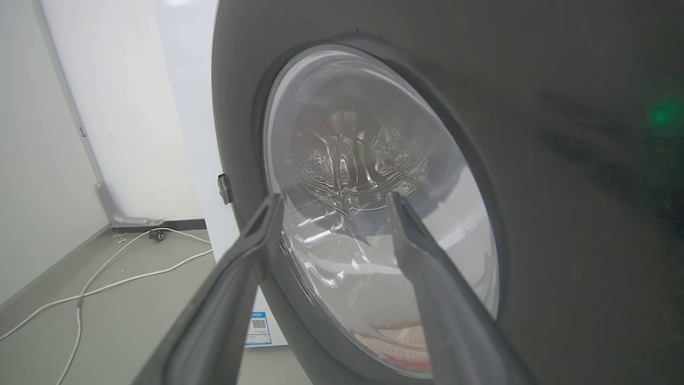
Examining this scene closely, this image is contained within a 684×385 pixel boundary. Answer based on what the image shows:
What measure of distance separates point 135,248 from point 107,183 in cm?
29.4

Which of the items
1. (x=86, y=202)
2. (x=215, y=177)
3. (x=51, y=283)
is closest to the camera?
(x=215, y=177)

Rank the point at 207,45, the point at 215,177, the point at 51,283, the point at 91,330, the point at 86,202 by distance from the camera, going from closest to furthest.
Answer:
1. the point at 207,45
2. the point at 215,177
3. the point at 91,330
4. the point at 51,283
5. the point at 86,202

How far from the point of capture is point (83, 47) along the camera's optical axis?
838 mm

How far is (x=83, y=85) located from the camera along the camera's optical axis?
89.0 cm

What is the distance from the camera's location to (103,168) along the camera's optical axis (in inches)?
40.18

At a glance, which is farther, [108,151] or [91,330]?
[108,151]

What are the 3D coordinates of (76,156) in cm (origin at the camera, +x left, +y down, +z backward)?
(98.8, -11.0, -93.7)

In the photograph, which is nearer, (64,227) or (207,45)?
(207,45)

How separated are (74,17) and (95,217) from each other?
725 millimetres

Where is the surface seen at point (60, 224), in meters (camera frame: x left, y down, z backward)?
(0.981, 0.134, -0.868)

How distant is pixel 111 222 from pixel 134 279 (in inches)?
14.39

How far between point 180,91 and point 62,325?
2.804 feet

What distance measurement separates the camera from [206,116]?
0.40 m

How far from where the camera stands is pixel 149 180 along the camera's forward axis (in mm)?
1053

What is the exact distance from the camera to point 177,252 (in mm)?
1020

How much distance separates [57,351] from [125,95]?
81.1 cm

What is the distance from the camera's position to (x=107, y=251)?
102.9 centimetres

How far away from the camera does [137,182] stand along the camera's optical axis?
41.45 inches

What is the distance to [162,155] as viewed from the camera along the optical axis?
101.4 cm

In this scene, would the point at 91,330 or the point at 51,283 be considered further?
the point at 51,283

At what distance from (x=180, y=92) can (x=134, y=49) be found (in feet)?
2.39

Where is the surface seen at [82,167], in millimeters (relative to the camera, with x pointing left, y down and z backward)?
(987, -74, -961)
